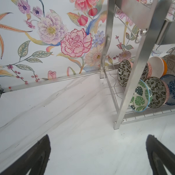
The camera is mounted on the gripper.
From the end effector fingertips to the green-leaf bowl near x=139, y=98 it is 34.3 cm.
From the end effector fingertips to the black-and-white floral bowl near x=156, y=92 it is 35.8 cm.
